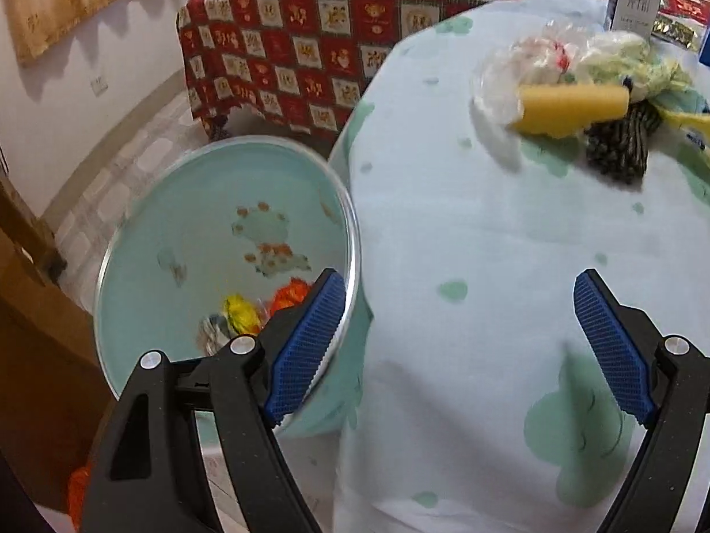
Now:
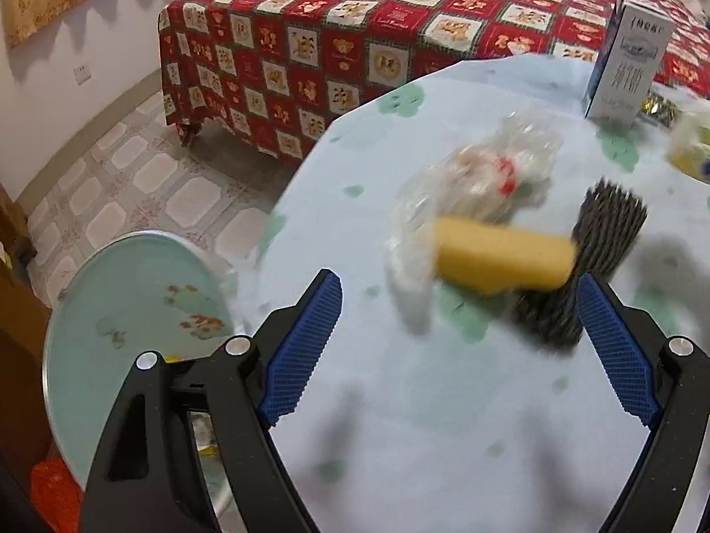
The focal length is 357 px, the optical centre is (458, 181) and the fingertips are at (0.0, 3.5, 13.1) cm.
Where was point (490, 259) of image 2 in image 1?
[562, 102]
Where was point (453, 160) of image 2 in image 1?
[516, 46]
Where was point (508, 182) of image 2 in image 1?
[563, 58]
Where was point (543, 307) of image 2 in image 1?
[611, 140]
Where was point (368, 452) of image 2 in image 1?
[488, 263]
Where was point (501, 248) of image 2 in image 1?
[570, 93]
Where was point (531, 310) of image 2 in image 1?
[602, 144]
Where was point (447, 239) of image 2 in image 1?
[524, 95]
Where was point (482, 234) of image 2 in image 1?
[552, 87]
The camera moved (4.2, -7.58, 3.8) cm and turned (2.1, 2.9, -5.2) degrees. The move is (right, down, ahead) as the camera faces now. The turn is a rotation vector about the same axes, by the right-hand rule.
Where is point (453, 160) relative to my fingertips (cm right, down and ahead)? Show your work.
Match in image 1: (516, 46)
Lens distortion: too large to triangulate
Depth by eye ≈ 22.3 cm
Right of the camera = (x − centre x) × depth / focal length = (453 − 458) × 22.3 / 357 = -0.3 cm
Down from the camera = (y − centre y) × depth / focal length = (160 − 181) × 22.3 / 357 = -1.3 cm
Offset = (right, down, depth) − fingertips = (-0.3, -1.3, 22.3) − (0.0, 3.5, 13.1) = (-0.3, -4.8, 9.2) cm
If I closed now, would that point be between the fingertips? no
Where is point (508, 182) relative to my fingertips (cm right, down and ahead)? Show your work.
Match in image 1: (563, 58)
Lens distortion: too large to triangulate
Depth by eye ≈ 21.4 cm
Right of the camera = (x − centre x) × depth / focal length = (508 − 458) × 21.4 / 357 = 3.0 cm
Down from the camera = (y − centre y) × depth / focal length = (182 − 181) × 21.4 / 357 = 0.1 cm
Offset = (right, down, depth) − fingertips = (3.0, 0.1, 21.4) − (0.0, 3.5, 13.1) = (3.0, -3.4, 8.3) cm
If I closed now, would that point be between the fingertips? no
